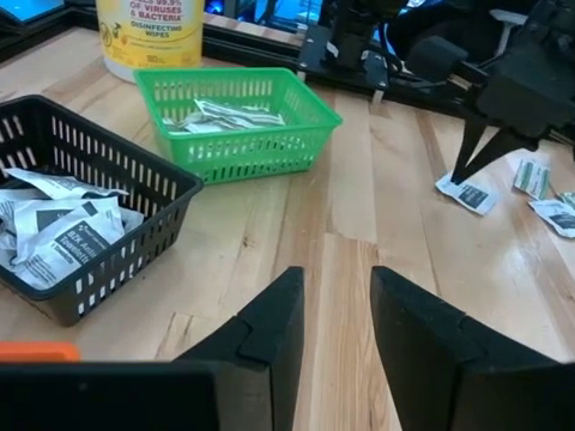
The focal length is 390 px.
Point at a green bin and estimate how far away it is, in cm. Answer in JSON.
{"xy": [236, 155], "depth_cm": 31.5}
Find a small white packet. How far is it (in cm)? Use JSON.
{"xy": [532, 177], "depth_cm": 46.0}
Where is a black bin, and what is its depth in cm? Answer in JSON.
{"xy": [23, 133], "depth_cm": 28.0}
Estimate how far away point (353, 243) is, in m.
0.314
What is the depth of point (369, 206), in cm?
35.6
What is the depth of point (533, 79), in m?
0.248
